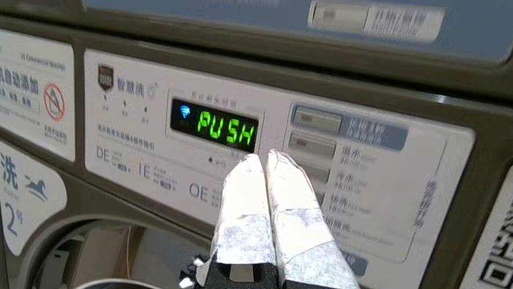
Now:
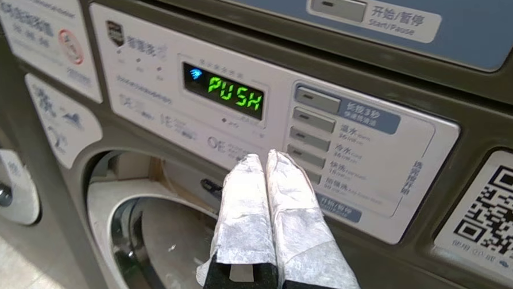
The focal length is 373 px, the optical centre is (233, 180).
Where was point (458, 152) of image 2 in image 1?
[474, 165]
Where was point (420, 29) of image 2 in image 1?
[422, 27]
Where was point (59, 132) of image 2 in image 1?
[16, 208]
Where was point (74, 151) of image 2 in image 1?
[28, 230]
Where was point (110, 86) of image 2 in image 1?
[87, 138]
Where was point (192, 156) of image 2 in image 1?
[168, 213]
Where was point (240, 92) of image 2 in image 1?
[231, 126]
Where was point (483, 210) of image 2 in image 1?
[511, 243]
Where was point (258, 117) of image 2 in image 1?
[250, 150]
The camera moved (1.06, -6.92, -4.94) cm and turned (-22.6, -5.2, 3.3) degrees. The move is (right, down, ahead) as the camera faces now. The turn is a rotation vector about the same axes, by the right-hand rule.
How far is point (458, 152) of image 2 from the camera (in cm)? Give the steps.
Same point in image 1: (474, 165)
Lens distortion: small
With the camera's turn undone = (474, 165) rotated by (22.6, 5.2, -3.3) degrees = (551, -19)
Parallax in y = -19 - 152 = -171 px
Pixels from centre = -19 - 180 = -199 px
Depth = (focal length * move down - pixels from centre * move ahead) / parallax = (373 * (-6.92) - (-199) * (-4.94)) / (-171) = (-2581.16 - 983.06) / (-171) = -3564.22 / (-171) = 20.8 cm
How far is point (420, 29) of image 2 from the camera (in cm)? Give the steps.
Same point in image 1: (422, 27)
Lens distortion: small
With the camera's turn undone = (422, 27) rotated by (22.6, 5.2, -3.3) degrees = (521, -230)
Parallax in y = -230 - 29 = -259 px
Pixels from centre = -230 - 180 = -410 px
Depth = (focal length * move down - pixels from centre * move ahead) / parallax = (373 * (-6.92) - (-410) * (-4.94)) / (-259) = (-2581.16 - 2025.4) / (-259) = -4606.56 / (-259) = 17.8 cm
